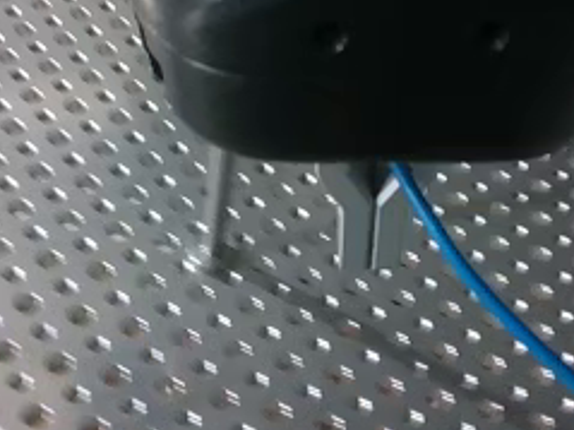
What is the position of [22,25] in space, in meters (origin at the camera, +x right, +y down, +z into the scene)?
(-0.128, -0.092, 0.362)

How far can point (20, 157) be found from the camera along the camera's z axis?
0.316 metres

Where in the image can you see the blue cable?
[519, 325]

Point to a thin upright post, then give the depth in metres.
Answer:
(214, 212), 0.271 metres

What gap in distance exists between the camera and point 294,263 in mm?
303

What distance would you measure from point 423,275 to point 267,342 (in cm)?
7.5

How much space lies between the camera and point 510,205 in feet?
1.106

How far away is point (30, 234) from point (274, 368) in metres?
0.113

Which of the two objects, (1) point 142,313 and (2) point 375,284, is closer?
(1) point 142,313

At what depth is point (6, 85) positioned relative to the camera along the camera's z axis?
0.338m

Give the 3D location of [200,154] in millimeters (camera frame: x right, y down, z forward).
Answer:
(-39, -27, 330)

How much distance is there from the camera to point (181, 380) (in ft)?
0.880

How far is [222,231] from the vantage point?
28.6 cm

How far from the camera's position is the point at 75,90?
342mm

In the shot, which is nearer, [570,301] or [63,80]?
[570,301]

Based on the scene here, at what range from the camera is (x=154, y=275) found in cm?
29.2

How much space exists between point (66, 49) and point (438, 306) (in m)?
0.213

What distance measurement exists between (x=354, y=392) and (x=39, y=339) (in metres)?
0.117

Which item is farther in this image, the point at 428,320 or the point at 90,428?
the point at 428,320
